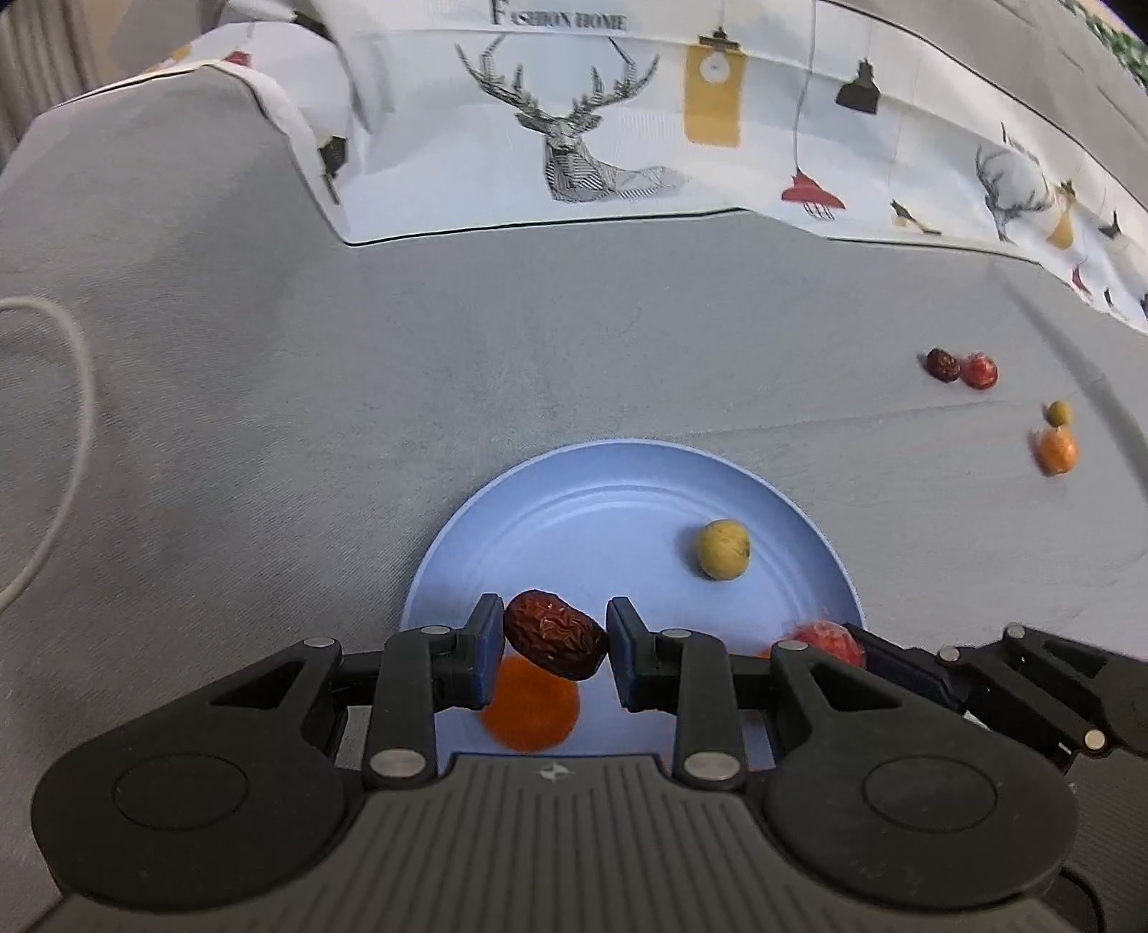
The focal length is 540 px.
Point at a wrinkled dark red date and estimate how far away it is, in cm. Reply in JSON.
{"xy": [556, 636], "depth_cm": 13.4}
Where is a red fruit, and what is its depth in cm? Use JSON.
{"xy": [978, 370], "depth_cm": 32.7}
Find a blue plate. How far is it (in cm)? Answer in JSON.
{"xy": [583, 522], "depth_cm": 23.8}
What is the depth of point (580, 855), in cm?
4.6
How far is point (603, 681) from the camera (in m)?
0.205
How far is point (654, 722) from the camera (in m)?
0.198
